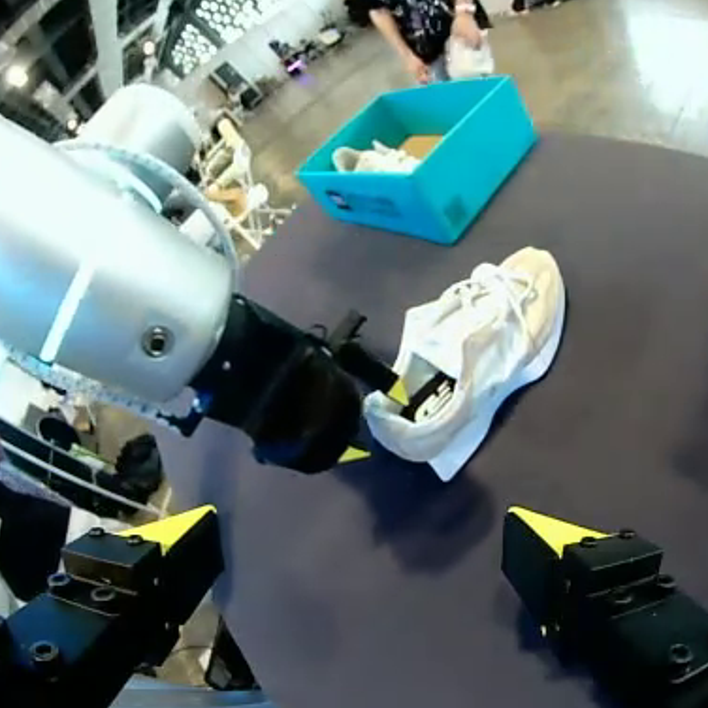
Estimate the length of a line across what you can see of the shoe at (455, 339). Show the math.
True span ~ 13.1 cm
Opposite edges: (419, 307), (513, 391)
Span in pixels = sqrt((513 - 419)**2 + (391 - 307)**2) = 126 px
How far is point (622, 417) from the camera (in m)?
0.325
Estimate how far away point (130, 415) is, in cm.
314.2
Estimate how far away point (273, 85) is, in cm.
591.3
